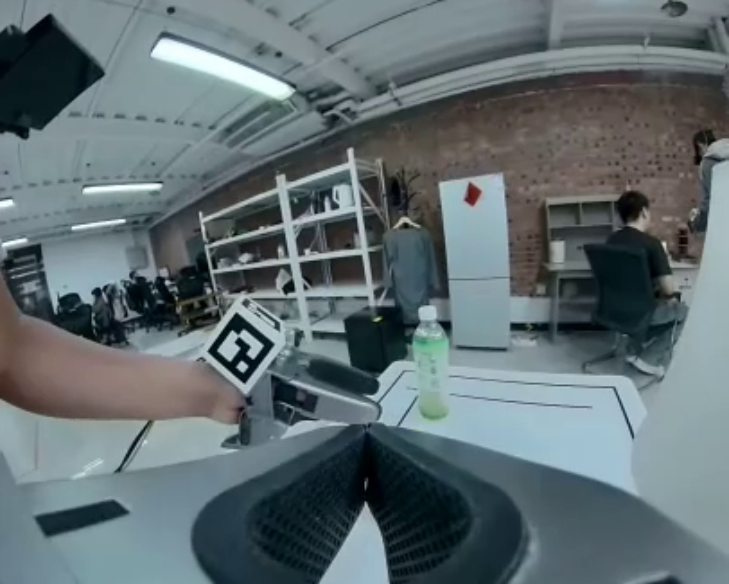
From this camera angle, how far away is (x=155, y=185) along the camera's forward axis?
3.430m

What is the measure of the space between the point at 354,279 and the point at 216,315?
2555 millimetres

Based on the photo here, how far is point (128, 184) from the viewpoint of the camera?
3083mm

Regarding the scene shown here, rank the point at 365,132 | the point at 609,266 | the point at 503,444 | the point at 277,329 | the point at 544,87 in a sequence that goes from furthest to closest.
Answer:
the point at 365,132
the point at 544,87
the point at 609,266
the point at 503,444
the point at 277,329

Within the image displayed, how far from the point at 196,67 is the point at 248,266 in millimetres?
2634

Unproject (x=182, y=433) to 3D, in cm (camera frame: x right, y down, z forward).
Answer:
(-138.1, 107.5, 168.7)

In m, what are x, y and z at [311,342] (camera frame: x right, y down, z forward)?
(-0.653, 0.620, 3.272)

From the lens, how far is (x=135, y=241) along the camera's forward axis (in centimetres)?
544.1

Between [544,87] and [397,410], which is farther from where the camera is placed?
[544,87]

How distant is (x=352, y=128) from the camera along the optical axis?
3035mm

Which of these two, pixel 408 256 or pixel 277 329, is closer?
pixel 277 329

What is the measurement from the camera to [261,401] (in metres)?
0.253

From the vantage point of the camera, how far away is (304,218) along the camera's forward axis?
2.943 meters

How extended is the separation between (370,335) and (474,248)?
112.6 cm

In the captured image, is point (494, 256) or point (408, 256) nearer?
point (494, 256)

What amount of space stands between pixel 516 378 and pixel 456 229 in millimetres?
1812

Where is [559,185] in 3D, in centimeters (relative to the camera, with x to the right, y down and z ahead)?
(184.8, -100.9, 216.7)

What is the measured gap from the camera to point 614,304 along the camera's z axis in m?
1.388

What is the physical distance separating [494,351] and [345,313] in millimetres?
1918

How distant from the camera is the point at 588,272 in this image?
1.871m

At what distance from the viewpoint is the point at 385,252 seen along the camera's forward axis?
8.714ft

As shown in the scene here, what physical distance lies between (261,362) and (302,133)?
11.765ft

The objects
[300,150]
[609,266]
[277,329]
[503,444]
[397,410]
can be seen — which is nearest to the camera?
[277,329]
